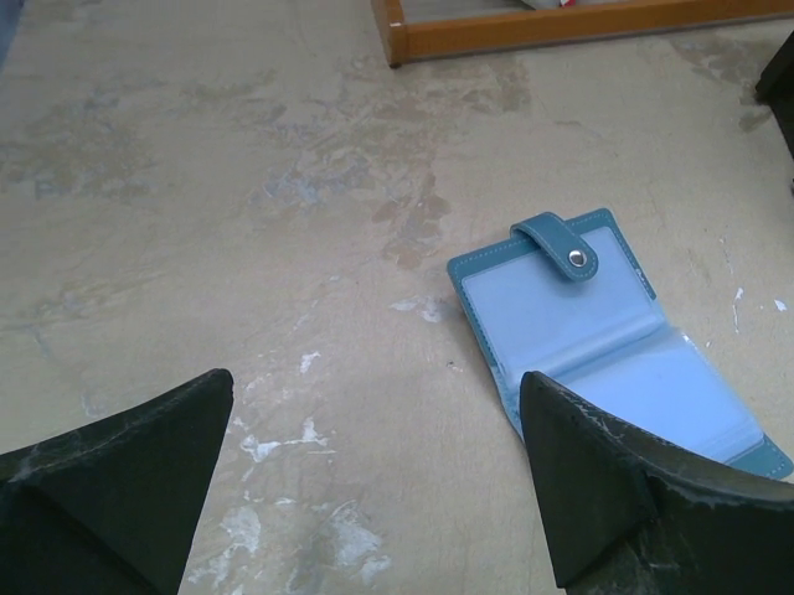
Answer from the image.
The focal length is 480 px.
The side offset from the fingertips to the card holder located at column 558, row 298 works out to 3.5 in to the right.
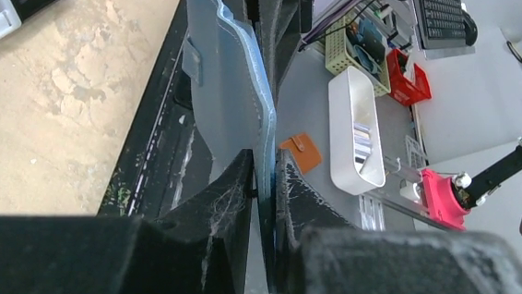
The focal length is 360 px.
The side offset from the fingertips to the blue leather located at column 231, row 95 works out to 0.6 in to the left.
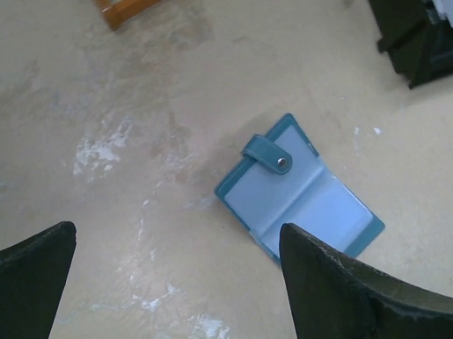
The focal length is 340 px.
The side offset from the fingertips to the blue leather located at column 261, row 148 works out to 2.6 in to the right.
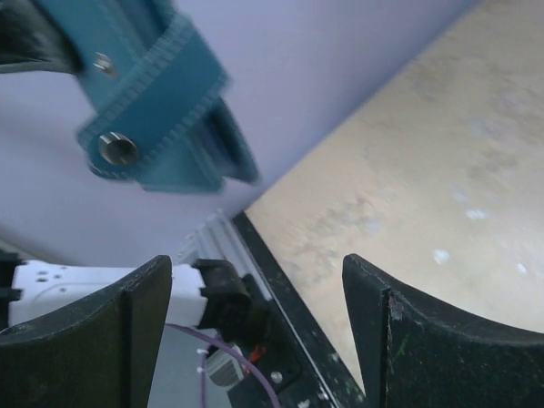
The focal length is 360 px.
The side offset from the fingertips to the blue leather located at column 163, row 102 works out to 1.1 in to the left.
